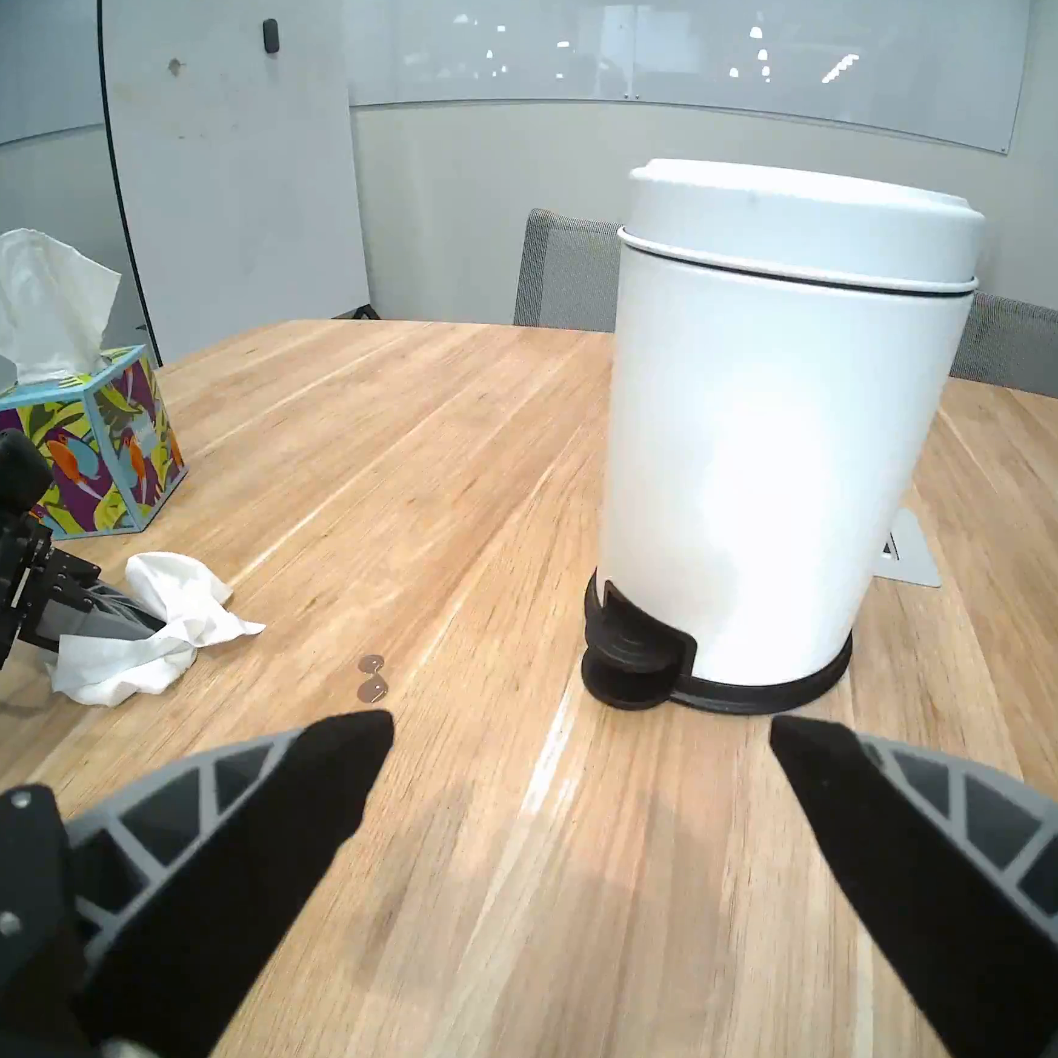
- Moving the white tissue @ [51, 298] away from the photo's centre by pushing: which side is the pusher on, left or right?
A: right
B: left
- A
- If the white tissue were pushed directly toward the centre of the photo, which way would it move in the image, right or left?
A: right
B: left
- A
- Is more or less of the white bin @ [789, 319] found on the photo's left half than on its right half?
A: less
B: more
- A
